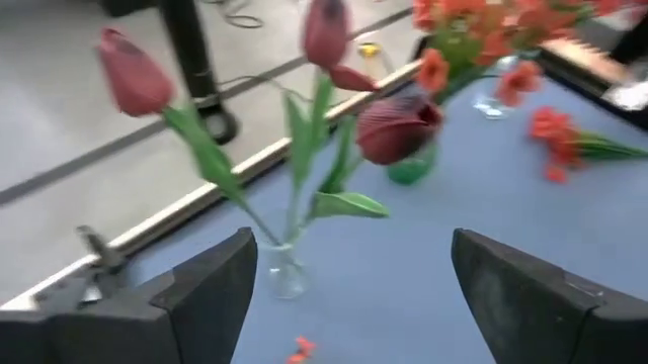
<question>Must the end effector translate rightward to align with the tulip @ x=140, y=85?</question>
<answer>No.</answer>
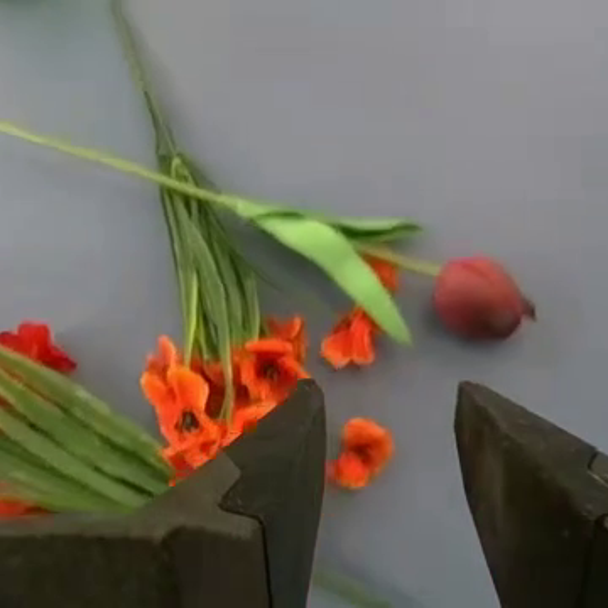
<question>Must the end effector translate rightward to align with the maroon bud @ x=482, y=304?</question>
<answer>Yes.</answer>
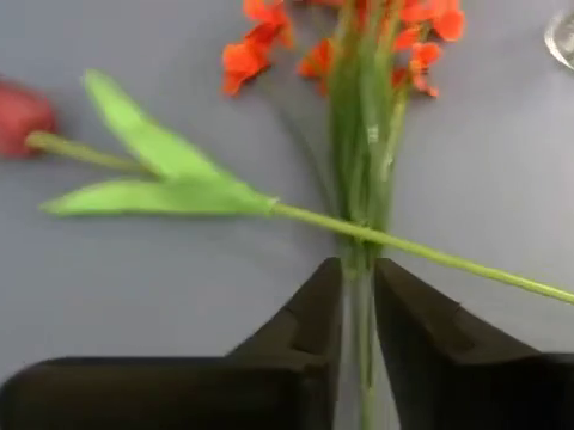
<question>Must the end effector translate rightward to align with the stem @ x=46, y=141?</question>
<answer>No.</answer>
